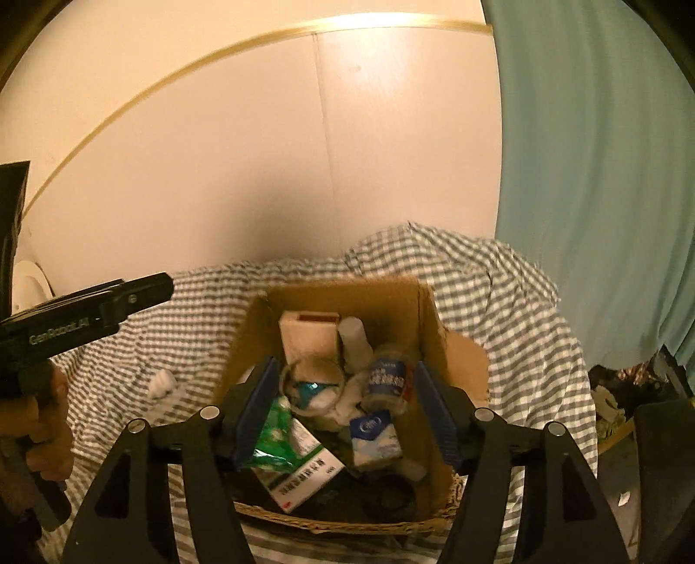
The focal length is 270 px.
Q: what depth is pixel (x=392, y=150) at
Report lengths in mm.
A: about 422 mm
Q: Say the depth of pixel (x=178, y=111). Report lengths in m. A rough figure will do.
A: about 0.37 m
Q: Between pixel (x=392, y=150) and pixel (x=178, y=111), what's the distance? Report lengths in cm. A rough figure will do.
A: about 44 cm
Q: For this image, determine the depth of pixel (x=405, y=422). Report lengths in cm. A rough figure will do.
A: about 30 cm
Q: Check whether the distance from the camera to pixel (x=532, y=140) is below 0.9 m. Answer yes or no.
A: yes
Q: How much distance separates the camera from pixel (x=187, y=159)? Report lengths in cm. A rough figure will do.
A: about 43 cm
